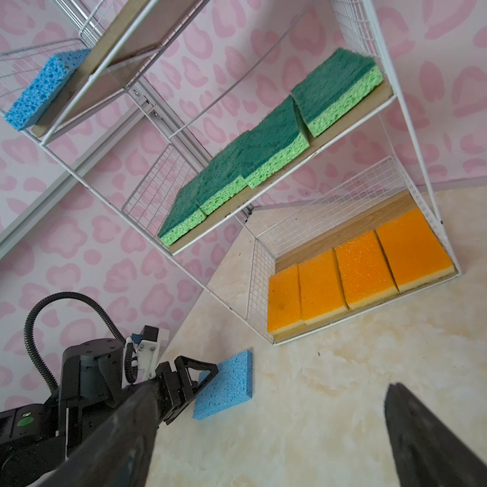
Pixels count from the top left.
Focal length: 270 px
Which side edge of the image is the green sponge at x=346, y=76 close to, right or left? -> right
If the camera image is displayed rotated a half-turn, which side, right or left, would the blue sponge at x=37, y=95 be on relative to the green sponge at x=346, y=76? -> right
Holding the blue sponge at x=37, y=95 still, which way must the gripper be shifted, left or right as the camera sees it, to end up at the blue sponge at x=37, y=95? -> left
